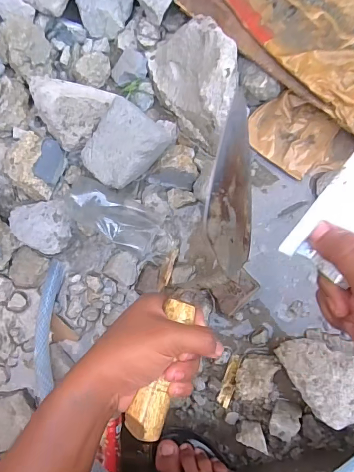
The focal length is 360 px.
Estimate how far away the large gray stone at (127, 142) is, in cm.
46.6
